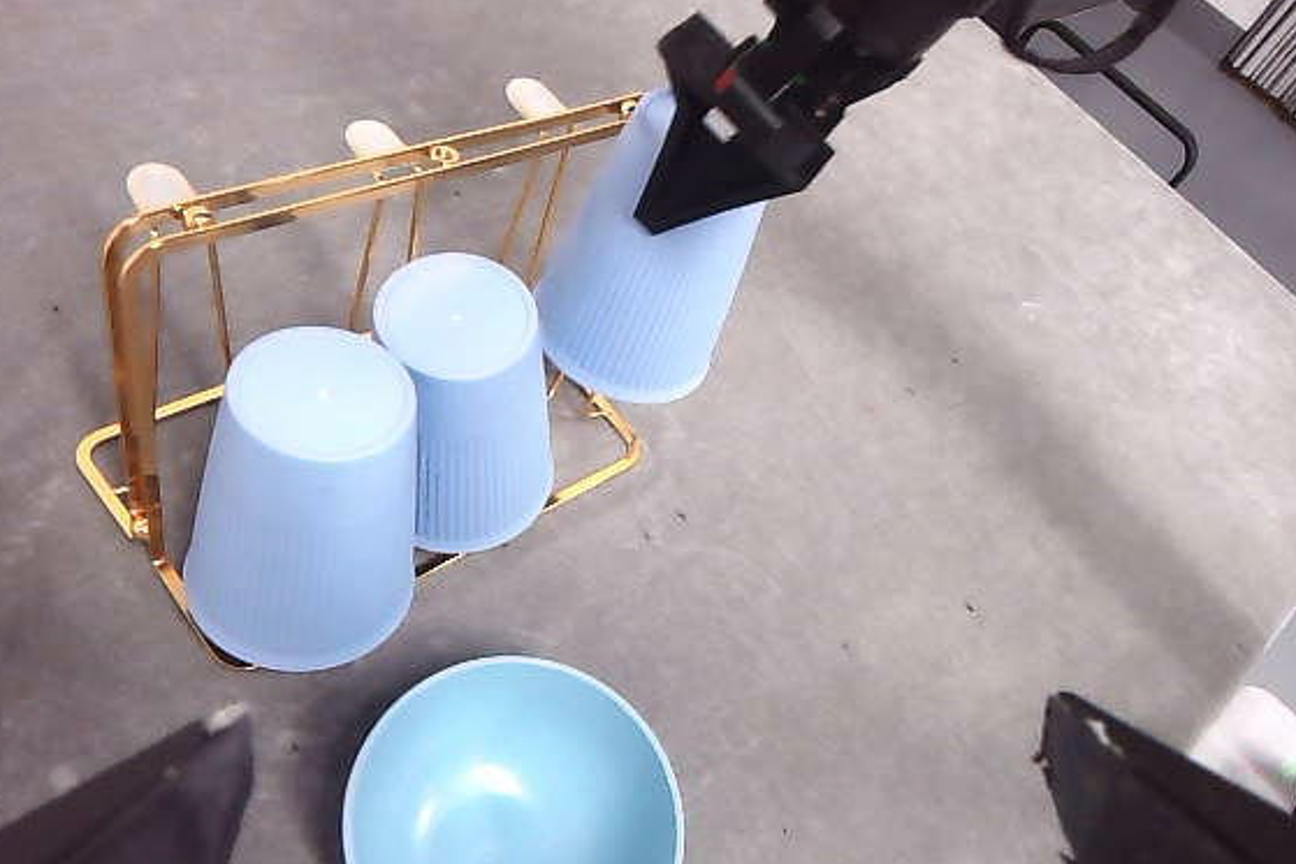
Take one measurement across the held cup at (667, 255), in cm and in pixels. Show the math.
Real size ≈ 7.1 cm
Edge pixels: (574, 218), (738, 284)
Size in pixels = √((738 − 574)² + (284 − 218)²) = 177 px
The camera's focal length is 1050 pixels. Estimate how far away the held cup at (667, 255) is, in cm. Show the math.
Depth = focal length × real size ÷ size in pixels = 1050 × 7.1 ÷ 177 = 42.1 cm
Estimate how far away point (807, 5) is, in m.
0.34
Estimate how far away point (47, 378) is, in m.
0.47
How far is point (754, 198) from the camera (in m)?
0.36
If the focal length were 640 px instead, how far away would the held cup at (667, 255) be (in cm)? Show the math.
Depth = focal length × real size ÷ size in pixels = 640 × 7.1 ÷ 177 = 25.7 cm
